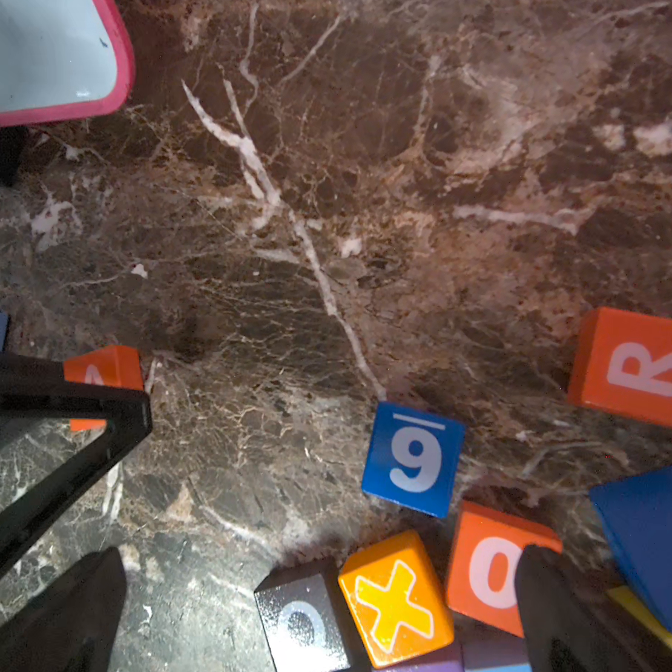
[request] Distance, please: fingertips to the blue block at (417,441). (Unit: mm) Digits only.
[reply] 58
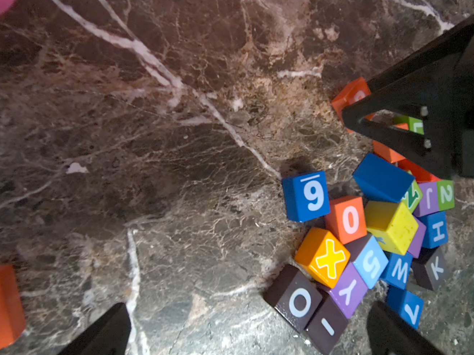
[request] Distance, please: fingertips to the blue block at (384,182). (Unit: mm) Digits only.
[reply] 162
